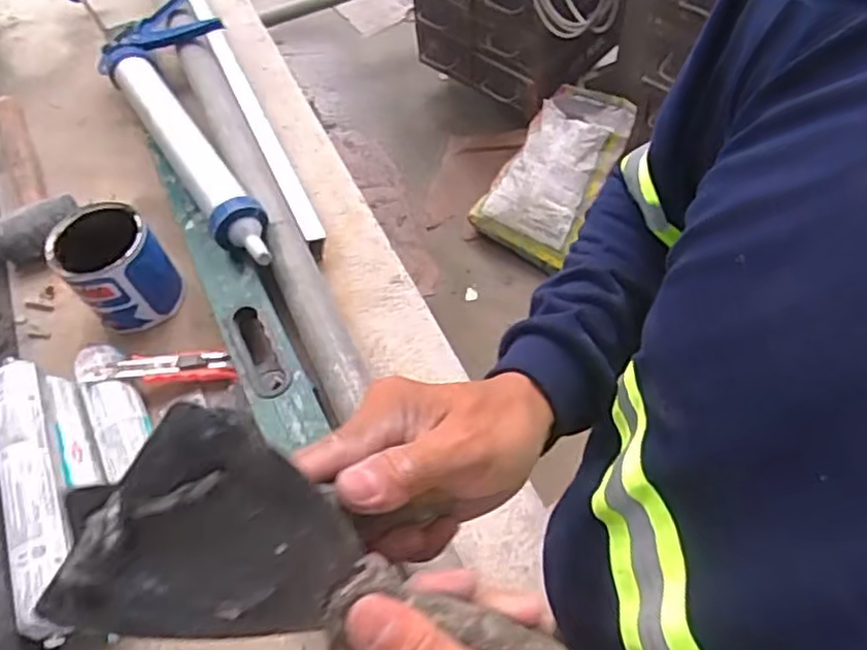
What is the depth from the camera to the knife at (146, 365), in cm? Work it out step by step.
Edge pixels: (75, 369), (234, 366)
True size parallel to the image plane ≈ 17.4 cm
Size in pixels = √((234 - 75)² + (369 - 366)²) = 159 px
Focal length ≈ 680 px
Distance from the camera = focal length × true size / size in pixels = 680 × 17.4 / 159 = 74.4 cm
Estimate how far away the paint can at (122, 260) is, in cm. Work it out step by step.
Edge pixels: (72, 215), (167, 321)
True size parallel to the image plane ≈ 16.3 cm
Size in pixels = √((167 - 72)² + (321 - 215)²) = 142 px
Distance from the camera = focal length × true size / size in pixels = 680 × 16.3 / 142 = 78.1 cm
